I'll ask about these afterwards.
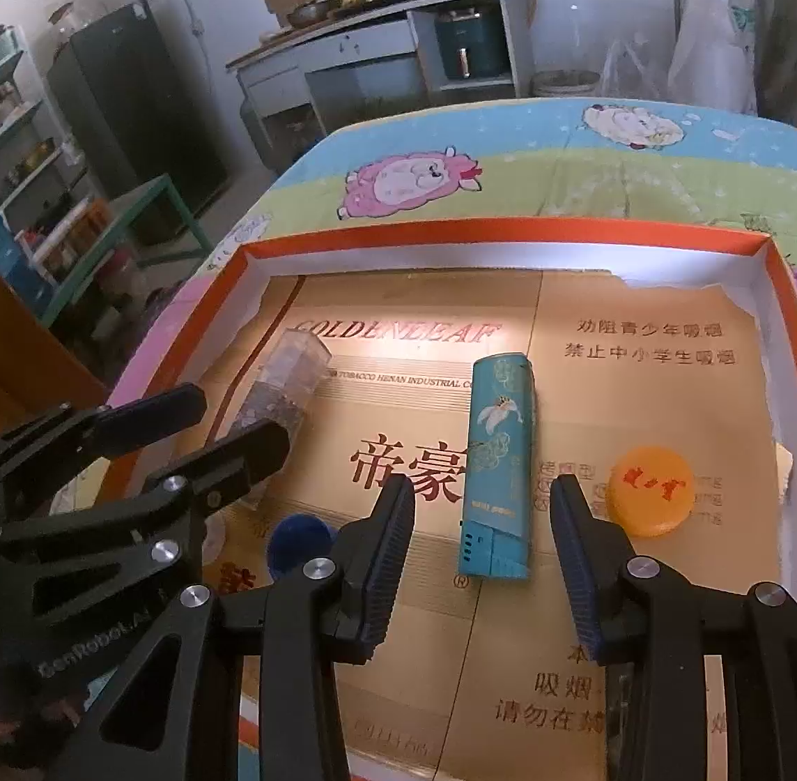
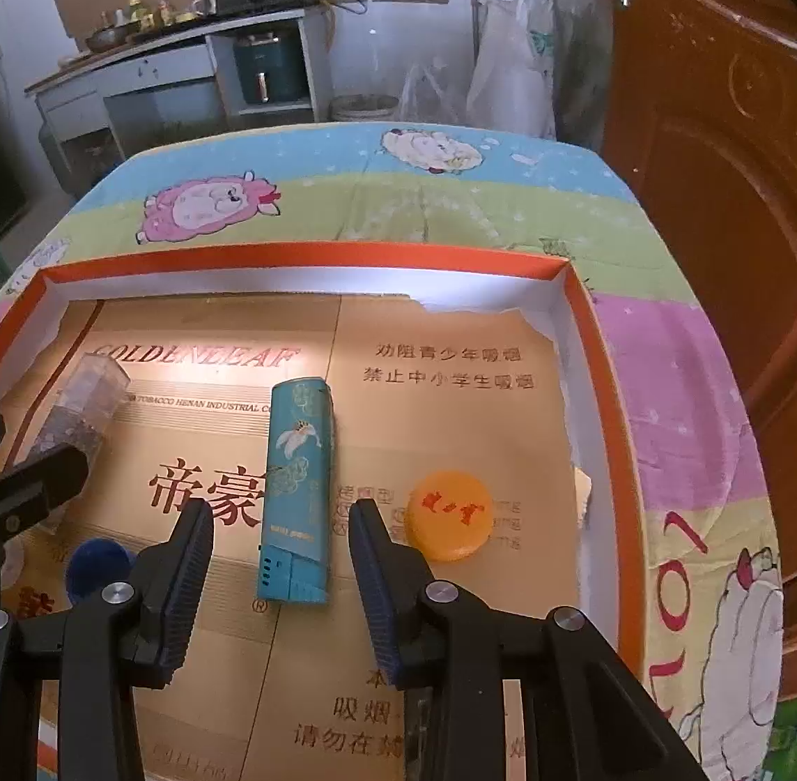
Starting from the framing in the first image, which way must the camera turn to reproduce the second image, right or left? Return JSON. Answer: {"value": "right"}
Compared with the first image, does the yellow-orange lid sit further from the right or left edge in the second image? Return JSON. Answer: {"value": "right"}
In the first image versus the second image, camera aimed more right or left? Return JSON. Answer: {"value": "left"}
